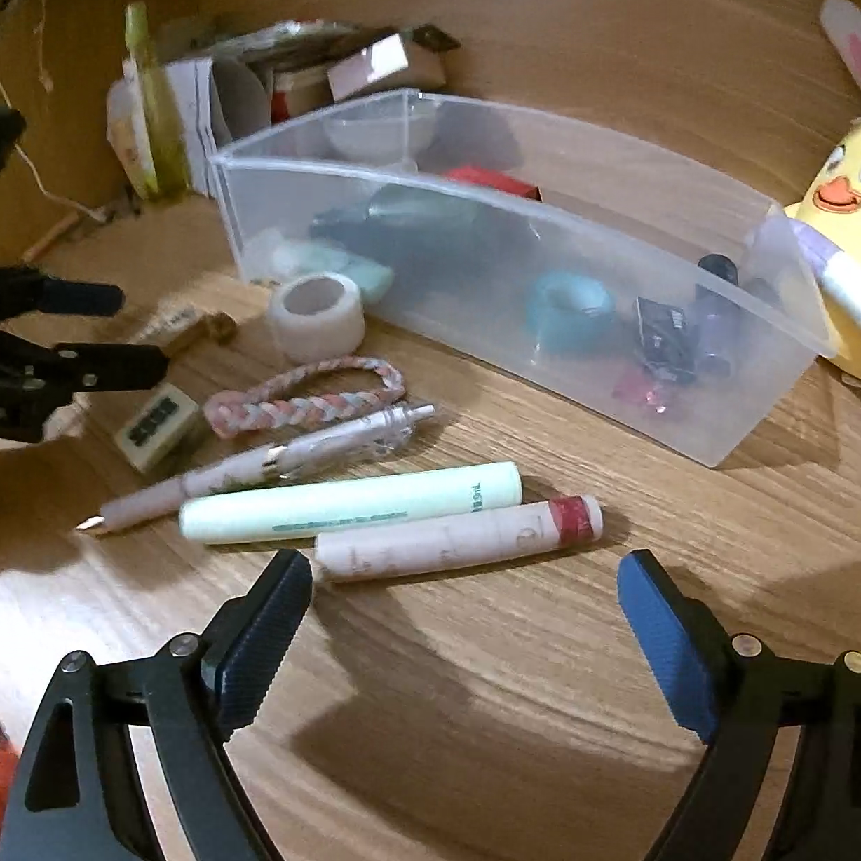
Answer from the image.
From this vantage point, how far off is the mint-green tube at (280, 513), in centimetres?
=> About 12.0cm from the camera.
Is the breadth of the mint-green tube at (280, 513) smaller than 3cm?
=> yes
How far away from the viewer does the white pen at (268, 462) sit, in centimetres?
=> Roughly 13.3cm.
